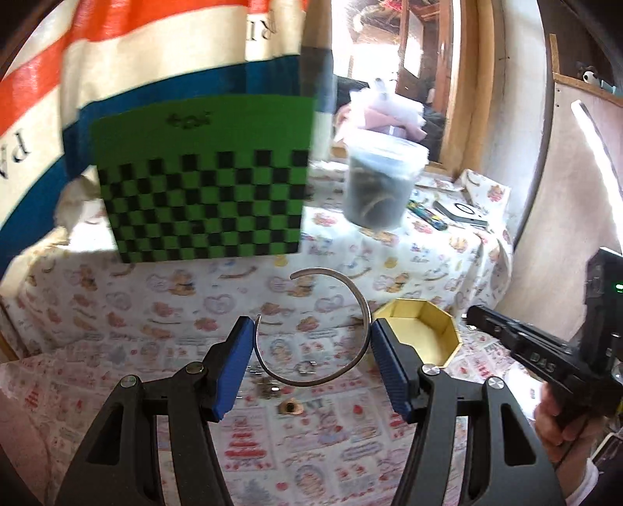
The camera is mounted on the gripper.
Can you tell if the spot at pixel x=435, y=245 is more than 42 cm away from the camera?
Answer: No
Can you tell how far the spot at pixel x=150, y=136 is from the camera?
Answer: 11.8 cm
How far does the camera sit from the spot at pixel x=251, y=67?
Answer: 19.3 cm
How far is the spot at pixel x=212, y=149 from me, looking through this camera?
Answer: 13.8 cm
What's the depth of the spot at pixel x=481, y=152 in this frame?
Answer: 33.2 cm
